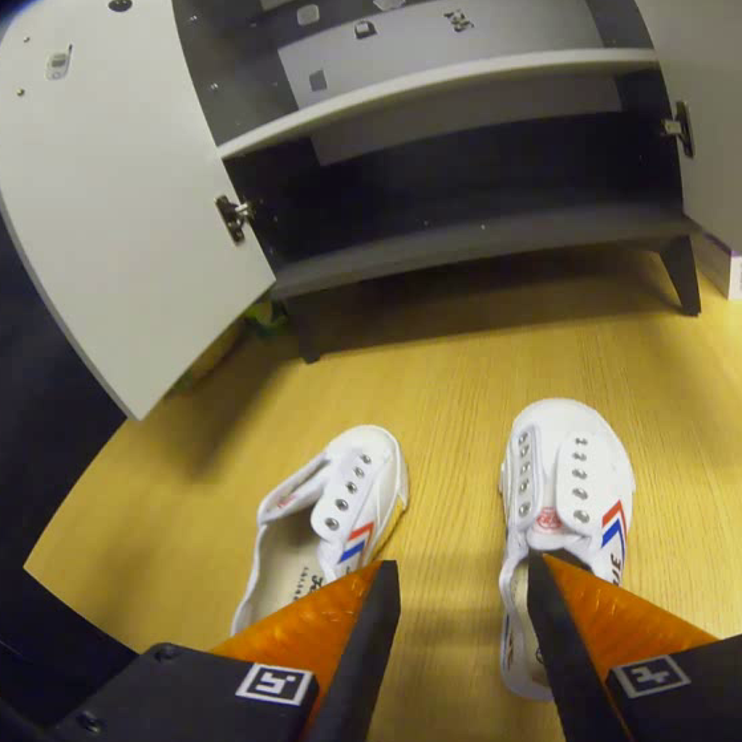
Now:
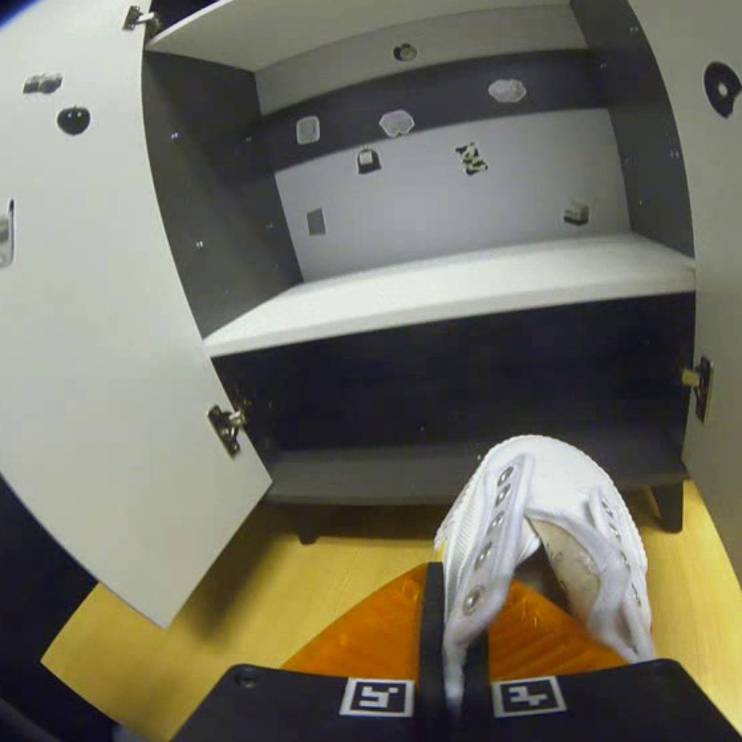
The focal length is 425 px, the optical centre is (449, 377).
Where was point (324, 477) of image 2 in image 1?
[328, 265]
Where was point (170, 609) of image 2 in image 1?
[155, 391]
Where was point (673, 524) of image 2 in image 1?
[690, 307]
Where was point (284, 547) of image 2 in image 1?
[288, 370]
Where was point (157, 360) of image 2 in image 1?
[174, 151]
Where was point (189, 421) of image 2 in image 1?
[198, 208]
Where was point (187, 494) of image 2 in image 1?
[189, 272]
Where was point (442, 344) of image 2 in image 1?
[441, 175]
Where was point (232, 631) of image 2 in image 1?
[225, 462]
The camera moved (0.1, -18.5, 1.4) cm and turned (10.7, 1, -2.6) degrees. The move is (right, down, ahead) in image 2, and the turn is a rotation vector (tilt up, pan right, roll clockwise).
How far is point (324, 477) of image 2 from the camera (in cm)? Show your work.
In image 1: (328, 265)
Lens distortion: too large to triangulate
Depth: about 47.3 cm
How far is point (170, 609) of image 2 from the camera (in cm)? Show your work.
In image 1: (155, 391)
Lens distortion: too large to triangulate
Depth: about 27.2 cm
